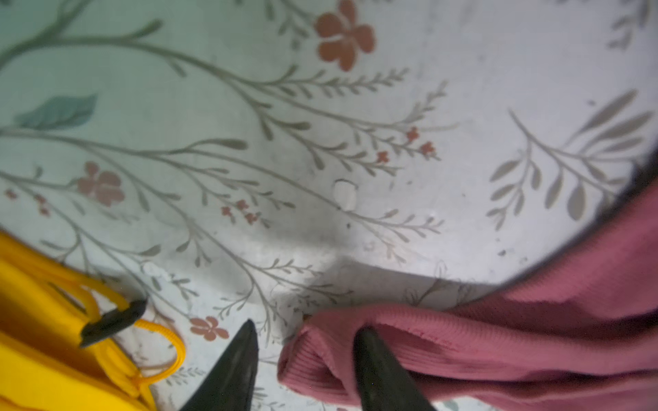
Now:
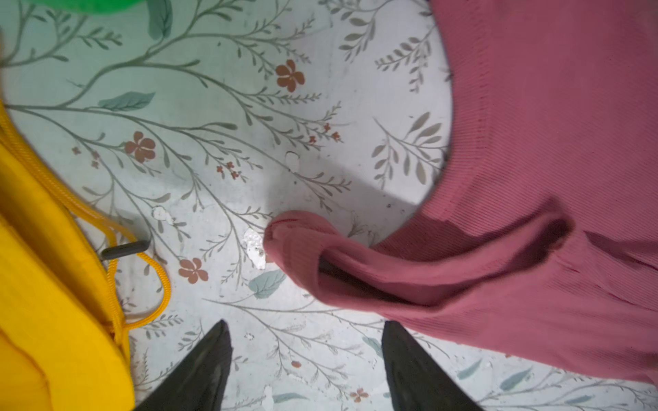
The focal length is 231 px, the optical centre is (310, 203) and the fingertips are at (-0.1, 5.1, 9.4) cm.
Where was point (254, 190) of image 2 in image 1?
[282, 237]
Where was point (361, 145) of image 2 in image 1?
[474, 162]
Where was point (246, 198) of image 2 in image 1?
[271, 249]
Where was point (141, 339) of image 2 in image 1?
[161, 386]
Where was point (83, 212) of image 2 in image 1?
[52, 274]
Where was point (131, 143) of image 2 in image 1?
[85, 179]
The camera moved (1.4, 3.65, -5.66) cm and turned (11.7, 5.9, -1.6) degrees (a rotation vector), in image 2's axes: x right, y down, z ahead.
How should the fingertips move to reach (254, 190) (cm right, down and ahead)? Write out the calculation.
In image 1: (282, 237)
Lens distortion: small
Without the rotation = (282, 237) rotated by (-11.7, -5.9, 1.6) degrees = (253, 287)
Disparity in y = 287 - 190 = 97 px
Pixels from centre = 287 - 203 = 84 px
Depth = (focal length · move down - pixels from centre · move ahead) / disparity = (231 · 3.65 - 84 · (-5.66)) / 97 = (843.15 - (-475.44)) / 97 = 1318.59 / 97 = 13.6 cm
Right of the camera = (x - centre x) · depth / focal length = (254 - 310) · 13.6 / 231 = -3.3 cm
Down from the camera = (y - centre y) · depth / focal length = (190 - 203) · 13.6 / 231 = -0.8 cm
Offset = (right, down, depth) - fingertips = (-3.3, -0.8, 13.6) - (-0.1, 5.1, 9.4) = (-3.2, -5.9, 4.2) cm
Would the fingertips close on that exact spot? no
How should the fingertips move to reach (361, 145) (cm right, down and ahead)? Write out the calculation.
In image 1: (474, 162)
Lens distortion: small
Without the rotation = (474, 162) rotated by (-11.7, -5.9, 1.6) degrees = (439, 215)
Disparity in x = 439 - 361 = 78 px
Pixels from centre = 439 - 310 = 129 px
Depth = (focal length · move right - pixels from centre · move ahead) / disparity = (231 · 1.4 - 129 · (-5.66)) / 78 = (323.4 - (-730.14)) / 78 = 1053.54 / 78 = 13.5 cm
Right of the camera ≈ 3.0 cm
Down from the camera ≈ -3.2 cm
Offset = (right, down, depth) - fingertips = (3.0, -3.2, 13.5) - (-0.1, 5.1, 9.4) = (3.1, -8.3, 4.1) cm
Would the fingertips close on that exact spot? no
